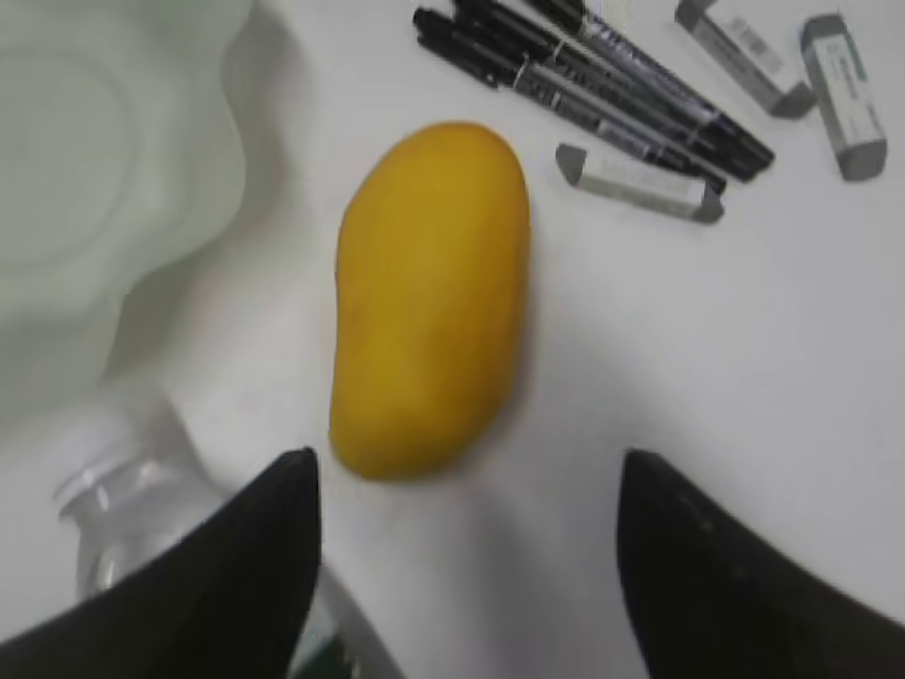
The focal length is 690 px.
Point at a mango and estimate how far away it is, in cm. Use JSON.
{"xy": [434, 236], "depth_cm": 20.1}
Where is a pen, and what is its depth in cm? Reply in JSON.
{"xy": [601, 31], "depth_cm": 27.4}
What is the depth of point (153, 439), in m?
0.235
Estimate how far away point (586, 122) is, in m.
0.268
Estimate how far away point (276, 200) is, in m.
0.266
